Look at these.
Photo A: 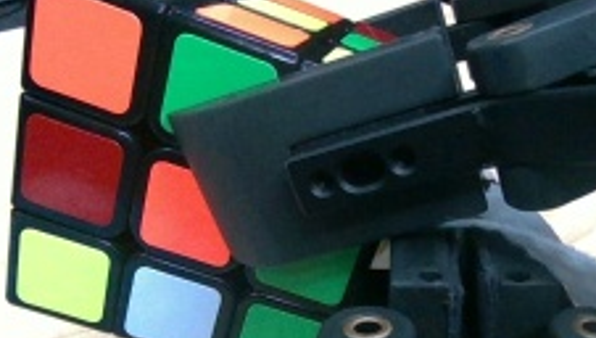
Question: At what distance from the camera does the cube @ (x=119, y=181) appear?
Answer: About 12.7 centimeters

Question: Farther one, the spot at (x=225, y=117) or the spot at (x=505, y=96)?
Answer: The spot at (x=225, y=117)

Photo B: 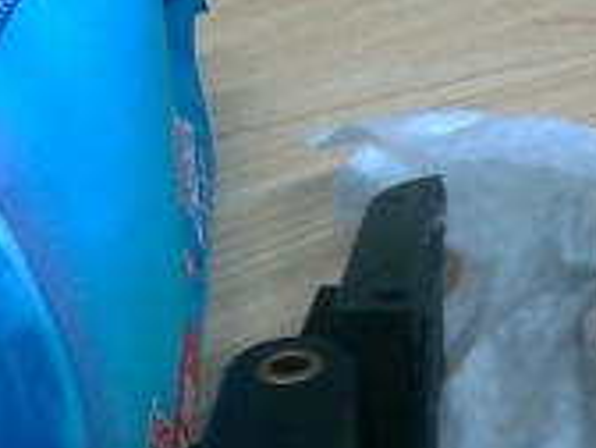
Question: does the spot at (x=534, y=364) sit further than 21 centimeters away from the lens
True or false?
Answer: False

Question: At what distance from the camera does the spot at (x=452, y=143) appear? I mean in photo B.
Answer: About 15.3 centimeters

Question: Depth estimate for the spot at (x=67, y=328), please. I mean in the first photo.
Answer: About 22.0 centimeters

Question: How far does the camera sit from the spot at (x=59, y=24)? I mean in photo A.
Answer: About 11.9 centimeters

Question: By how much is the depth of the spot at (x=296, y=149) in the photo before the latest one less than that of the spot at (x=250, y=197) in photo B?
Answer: 7.8 centimeters

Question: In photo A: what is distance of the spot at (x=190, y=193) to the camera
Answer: About 12.4 centimeters

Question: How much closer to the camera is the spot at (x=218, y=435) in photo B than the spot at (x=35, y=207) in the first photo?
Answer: 6.9 centimeters

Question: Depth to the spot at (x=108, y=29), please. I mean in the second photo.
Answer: About 12.1 centimeters

